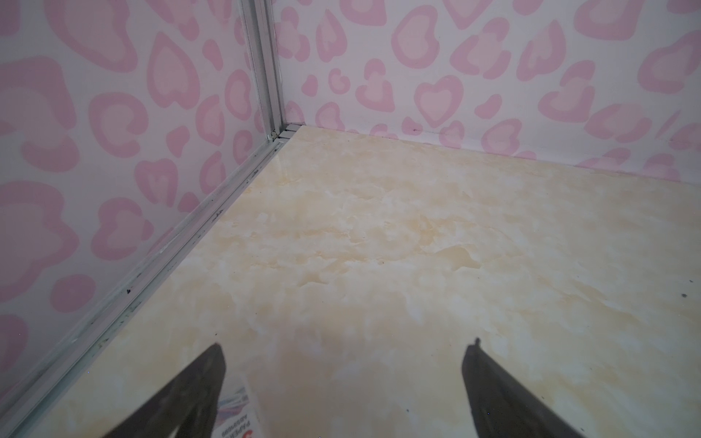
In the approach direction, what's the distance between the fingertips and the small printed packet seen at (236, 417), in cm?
I'd say 1.5 cm.
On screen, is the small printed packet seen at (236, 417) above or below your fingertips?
In the 2D image, the small printed packet seen at (236, 417) is below the fingertips.
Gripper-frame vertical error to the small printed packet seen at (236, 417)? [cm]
Shift 6.6 cm down.
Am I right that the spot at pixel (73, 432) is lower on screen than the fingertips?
Yes.
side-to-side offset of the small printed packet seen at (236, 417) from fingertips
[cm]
That's 5.8 cm to the left.
